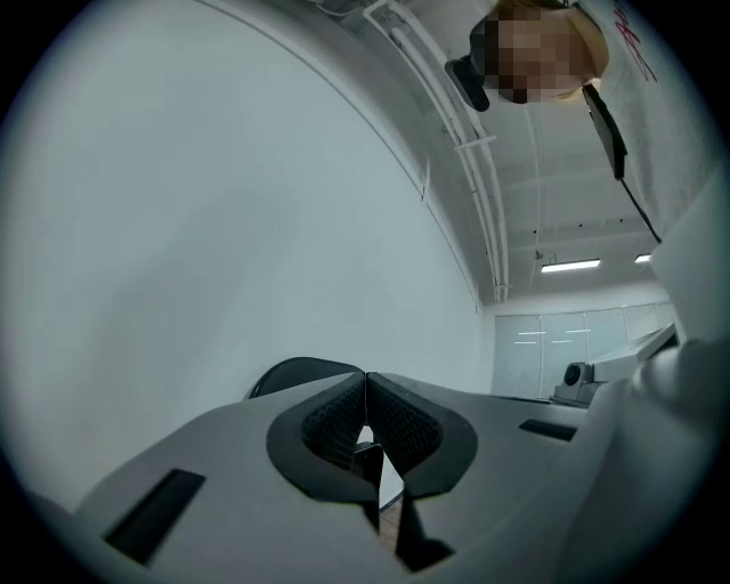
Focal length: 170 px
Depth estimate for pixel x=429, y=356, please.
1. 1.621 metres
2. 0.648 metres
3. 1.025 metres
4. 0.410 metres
3
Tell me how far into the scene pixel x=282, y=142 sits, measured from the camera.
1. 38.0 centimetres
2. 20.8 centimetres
1
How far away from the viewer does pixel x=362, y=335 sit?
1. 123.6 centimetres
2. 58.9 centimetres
2
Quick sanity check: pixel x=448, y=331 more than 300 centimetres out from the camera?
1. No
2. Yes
1
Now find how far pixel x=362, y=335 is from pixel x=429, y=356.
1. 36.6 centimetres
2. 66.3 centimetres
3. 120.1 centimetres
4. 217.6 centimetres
2
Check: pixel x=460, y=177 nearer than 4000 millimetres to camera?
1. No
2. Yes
2
